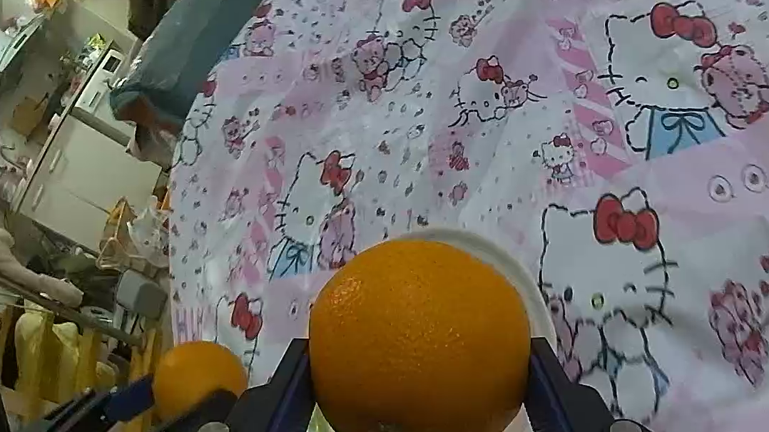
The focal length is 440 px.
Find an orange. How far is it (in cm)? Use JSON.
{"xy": [419, 333], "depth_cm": 9.7}
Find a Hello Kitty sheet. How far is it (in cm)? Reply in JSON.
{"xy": [695, 59], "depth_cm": 22.7}
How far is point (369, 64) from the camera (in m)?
0.423
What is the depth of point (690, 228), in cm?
19.8
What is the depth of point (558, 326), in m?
0.232
